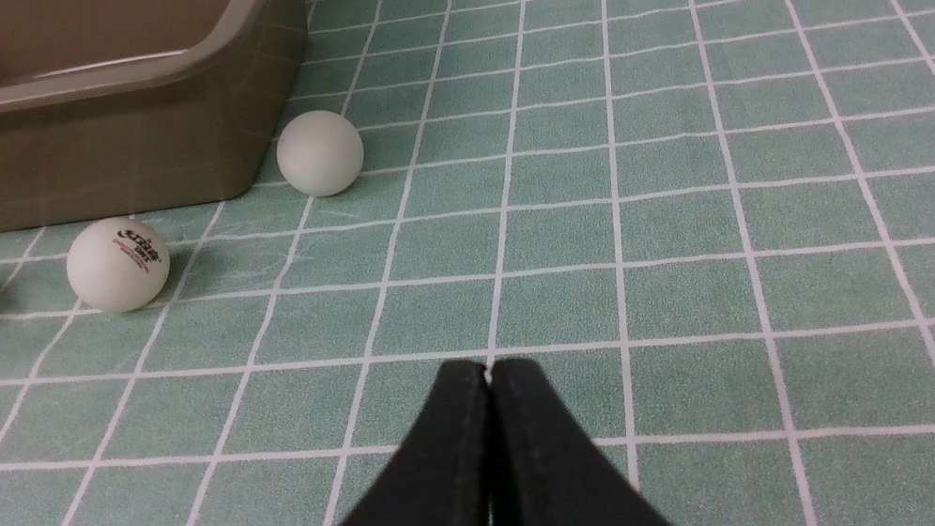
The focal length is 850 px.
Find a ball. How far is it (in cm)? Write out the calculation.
Position in the image: (119, 264)
Endpoints: (118, 217), (118, 311)
Span in the image = 311 - 217 = 94 px
Physical span ≈ 3.9 cm
Depth = focal length · physical span / span in the image = 850 · 3.9 / 94 = 35.3 cm
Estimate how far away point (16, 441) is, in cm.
32.2
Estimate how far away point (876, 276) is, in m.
0.292
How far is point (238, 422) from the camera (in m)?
0.304
